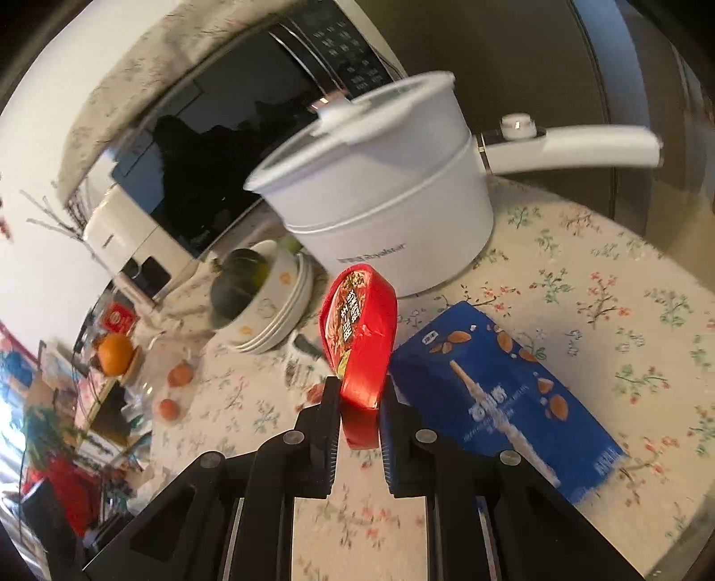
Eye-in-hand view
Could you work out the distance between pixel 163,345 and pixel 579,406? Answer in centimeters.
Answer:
59.8
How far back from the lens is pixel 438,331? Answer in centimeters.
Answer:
21.4
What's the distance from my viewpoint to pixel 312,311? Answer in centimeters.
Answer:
35.6
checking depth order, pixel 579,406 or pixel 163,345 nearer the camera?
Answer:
pixel 579,406
